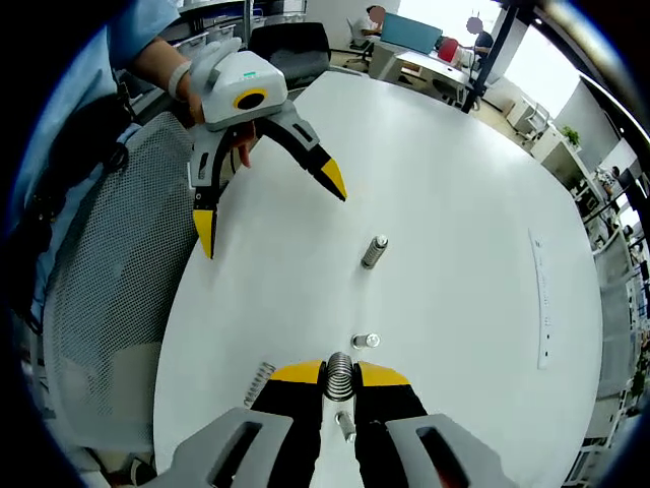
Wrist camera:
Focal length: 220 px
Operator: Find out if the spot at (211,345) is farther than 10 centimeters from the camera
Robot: yes
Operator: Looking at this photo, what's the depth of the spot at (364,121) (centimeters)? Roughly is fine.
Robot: About 38 centimeters from the camera.
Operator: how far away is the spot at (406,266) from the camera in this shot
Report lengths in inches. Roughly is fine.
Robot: I'd say 10 inches.
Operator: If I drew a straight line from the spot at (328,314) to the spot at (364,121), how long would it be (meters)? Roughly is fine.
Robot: Just about 0.38 meters.
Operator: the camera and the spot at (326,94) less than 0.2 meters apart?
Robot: no
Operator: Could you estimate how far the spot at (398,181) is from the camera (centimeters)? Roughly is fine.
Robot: Roughly 32 centimeters from the viewpoint.
